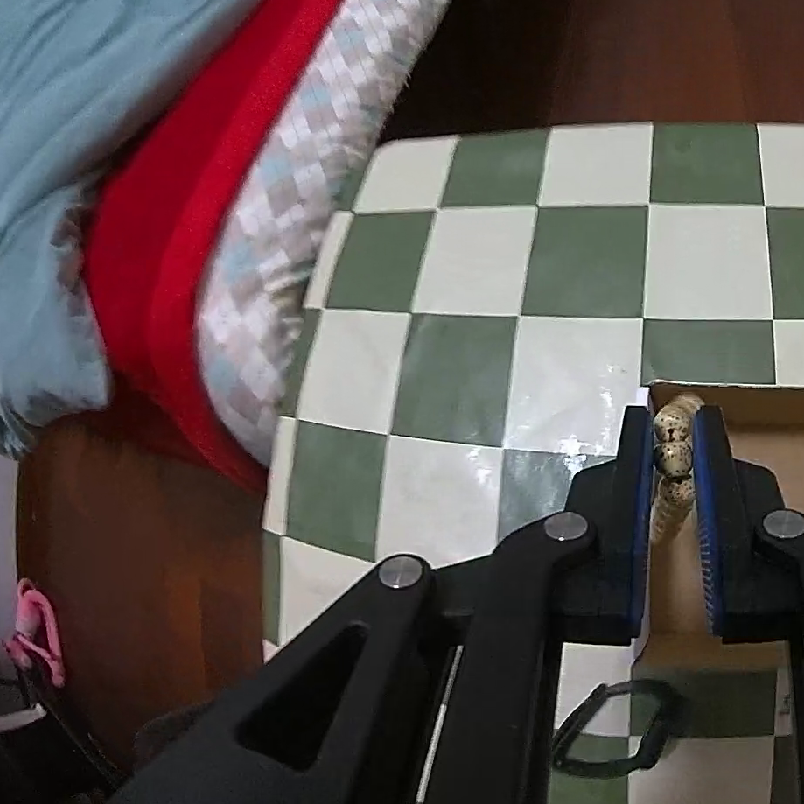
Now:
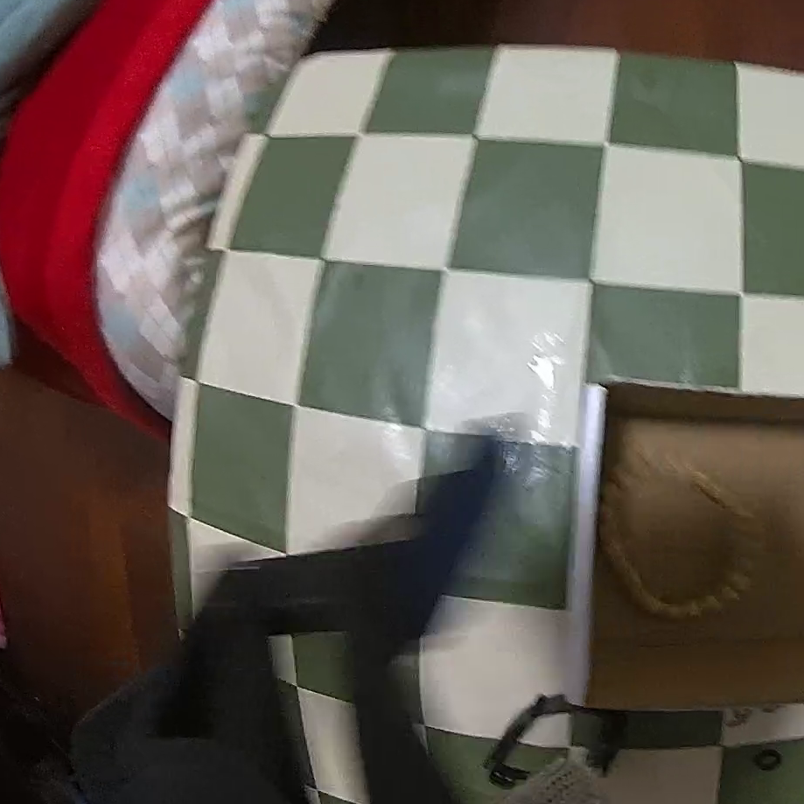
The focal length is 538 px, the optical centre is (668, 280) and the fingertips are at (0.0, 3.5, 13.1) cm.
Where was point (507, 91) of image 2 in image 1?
[562, 165]
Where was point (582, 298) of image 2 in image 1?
[637, 333]
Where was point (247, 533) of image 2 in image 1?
[340, 547]
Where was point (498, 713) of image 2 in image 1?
[566, 703]
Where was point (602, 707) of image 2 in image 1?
[659, 676]
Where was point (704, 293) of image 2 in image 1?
[741, 321]
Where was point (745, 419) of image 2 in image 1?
[784, 425]
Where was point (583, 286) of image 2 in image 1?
[637, 323]
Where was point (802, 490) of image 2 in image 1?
out of view
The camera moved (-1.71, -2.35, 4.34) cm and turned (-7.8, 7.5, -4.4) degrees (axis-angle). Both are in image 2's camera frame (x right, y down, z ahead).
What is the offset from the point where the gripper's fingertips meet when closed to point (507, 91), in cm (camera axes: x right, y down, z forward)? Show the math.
Same point in image 1: (562, 165)
Lens distortion: too large to triangulate
Depth ≈ 29.3 cm
Right of the camera ≈ -9.4 cm
Down from the camera ≈ -11.1 cm
From the fingertips = (right, down, depth) - fingertips = (-9.4, -11.1, 29.3) - (0.0, 3.5, 13.1) = (-9.4, -14.6, 16.2) cm
Between the fingers? no
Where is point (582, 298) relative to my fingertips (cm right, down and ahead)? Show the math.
Same point in image 1: (637, 333)
Lens distortion: small
Corrected for the turn = (637, 333) rotated by (7.8, -7.5, 4.4) degrees = (564, 255)
Parallax in y = 255 - 298 = -43 px
Pixels from centre = 255 - 280 = -25 px
Depth = (focal length × move down - pixels from centre × move ahead) / parallax = (538 × (-2.35) - (-25) × 4.34) / (-43) = (-1264.3 - (-108.5)) / (-43) = -1155.8 / (-43) = 26.9 cm
Right of the camera = (x - centre x) × depth / focal length = (582 - 668) × 26.9 / 538 = -4.3 cm
Down from the camera = (y - centre y) × depth / focal length = (298 - 280) × 26.9 / 538 = 0.9 cm
From the fingertips = (right, down, depth) - fingertips = (-4.3, 0.9, 26.9) - (0.0, 3.5, 13.1) = (-4.3, -2.6, 13.8) cm
Between the fingers? no
